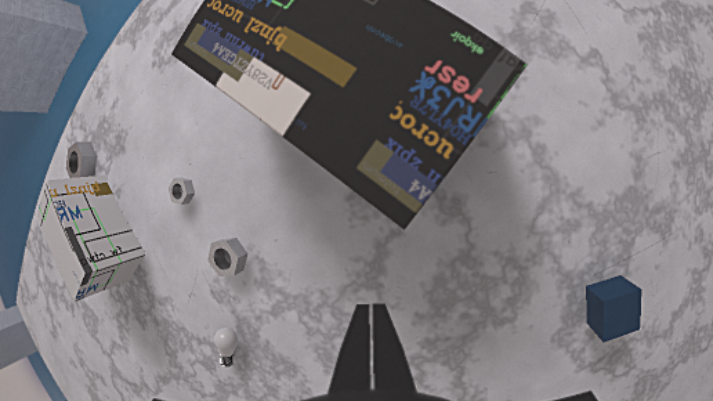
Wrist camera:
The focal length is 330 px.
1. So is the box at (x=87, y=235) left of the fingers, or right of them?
Left.
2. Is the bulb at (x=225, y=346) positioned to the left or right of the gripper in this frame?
Left.
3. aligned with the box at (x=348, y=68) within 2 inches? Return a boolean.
False
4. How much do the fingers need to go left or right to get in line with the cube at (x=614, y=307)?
Right by 14.8 centimeters.
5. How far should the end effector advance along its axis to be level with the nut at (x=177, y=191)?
12.6 centimeters.
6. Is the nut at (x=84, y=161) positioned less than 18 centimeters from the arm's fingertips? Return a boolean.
False
